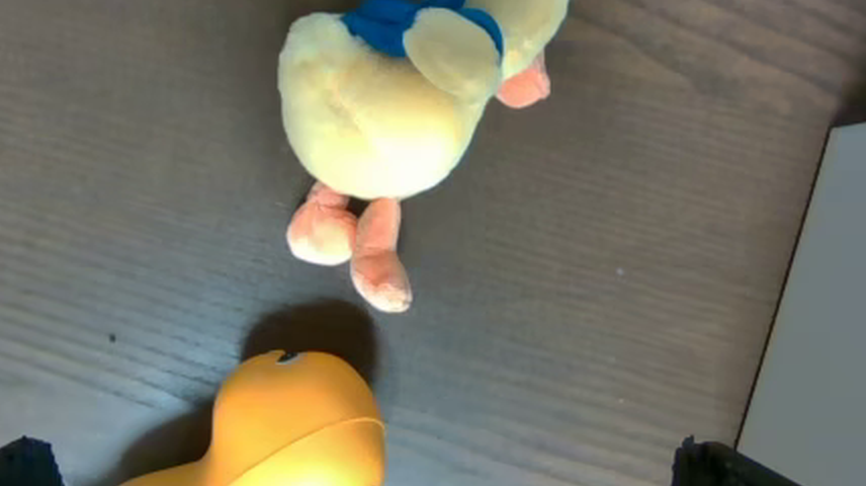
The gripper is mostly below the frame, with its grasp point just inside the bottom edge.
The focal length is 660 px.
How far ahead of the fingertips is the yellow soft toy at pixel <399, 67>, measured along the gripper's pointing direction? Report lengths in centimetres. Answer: 13.9
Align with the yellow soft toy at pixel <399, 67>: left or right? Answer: right
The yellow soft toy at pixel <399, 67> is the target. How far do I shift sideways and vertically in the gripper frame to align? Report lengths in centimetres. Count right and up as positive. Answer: (1.2, 3.1)
